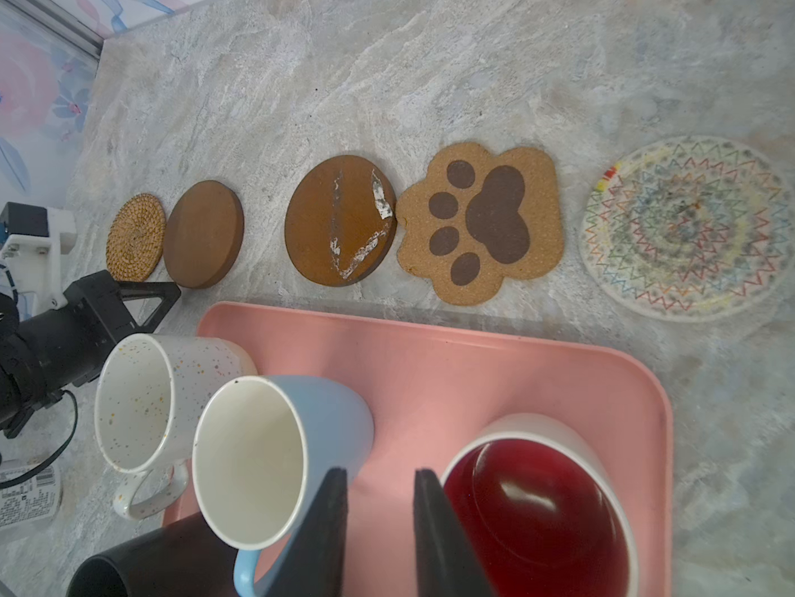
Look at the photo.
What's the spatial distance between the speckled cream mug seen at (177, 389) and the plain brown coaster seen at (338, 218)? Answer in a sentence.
The straight-line distance between the speckled cream mug seen at (177, 389) and the plain brown coaster seen at (338, 218) is 17.4 cm.
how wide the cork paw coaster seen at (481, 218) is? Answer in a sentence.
The estimated width of the cork paw coaster seen at (481, 218) is 12.0 cm.
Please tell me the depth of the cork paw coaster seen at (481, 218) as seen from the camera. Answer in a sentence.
The camera sees the cork paw coaster seen at (481, 218) at a depth of 28.6 cm.
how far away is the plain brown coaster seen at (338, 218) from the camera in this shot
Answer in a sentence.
The picture puts the plain brown coaster seen at (338, 218) at a depth of 33.7 cm.
